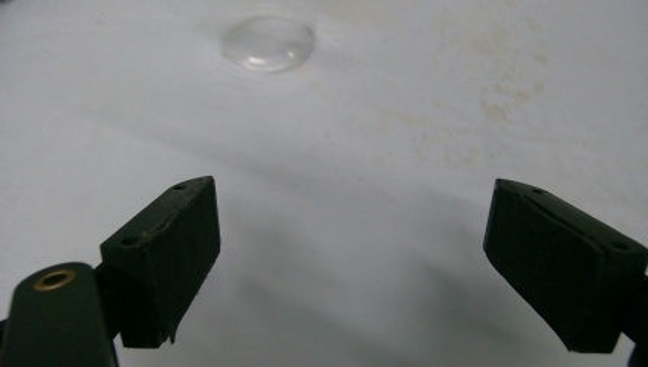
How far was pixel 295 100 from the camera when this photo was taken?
154 millimetres

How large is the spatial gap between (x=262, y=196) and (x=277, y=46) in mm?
87

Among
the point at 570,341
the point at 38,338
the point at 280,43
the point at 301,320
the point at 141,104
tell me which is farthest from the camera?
the point at 280,43

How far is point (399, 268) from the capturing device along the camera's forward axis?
4.53 inches

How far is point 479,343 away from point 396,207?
0.170 ft

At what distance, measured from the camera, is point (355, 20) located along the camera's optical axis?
0.18 meters

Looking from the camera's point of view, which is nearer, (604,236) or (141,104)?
(604,236)

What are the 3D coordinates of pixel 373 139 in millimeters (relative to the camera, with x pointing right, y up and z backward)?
(22, 19, -143)

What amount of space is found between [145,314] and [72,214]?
8.9 cm

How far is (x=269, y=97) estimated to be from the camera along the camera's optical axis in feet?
0.51

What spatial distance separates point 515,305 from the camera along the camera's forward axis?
109 millimetres

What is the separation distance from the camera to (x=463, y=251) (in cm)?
11.8

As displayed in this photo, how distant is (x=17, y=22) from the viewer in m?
0.18

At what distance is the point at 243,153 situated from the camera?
138 millimetres

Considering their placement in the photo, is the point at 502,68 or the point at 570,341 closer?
the point at 570,341

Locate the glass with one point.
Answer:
[268,42]

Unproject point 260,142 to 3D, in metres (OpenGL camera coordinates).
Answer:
(-0.027, 0.017, -0.141)

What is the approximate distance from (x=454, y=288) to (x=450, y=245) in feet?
0.05
